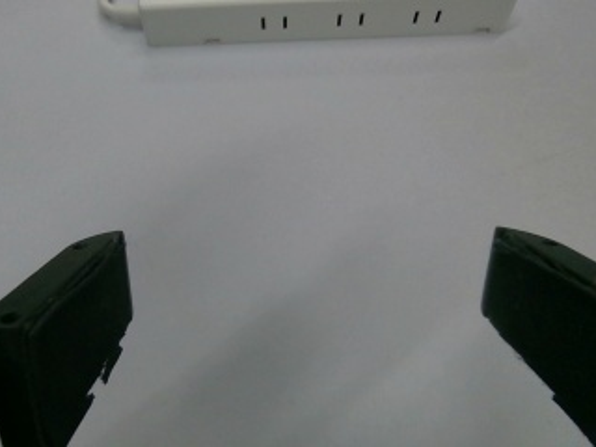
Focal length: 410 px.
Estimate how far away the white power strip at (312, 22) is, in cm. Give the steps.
True size ≈ 23.0 cm
Endpoints: (121, 22), (505, 22)
Apparent size = 505 − 121 = 384 px
Depth = focal length × true size / apparent size = 410 × 23.0 / 384 = 24.6 cm
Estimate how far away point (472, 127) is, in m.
0.201
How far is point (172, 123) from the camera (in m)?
0.212
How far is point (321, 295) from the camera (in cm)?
15.9
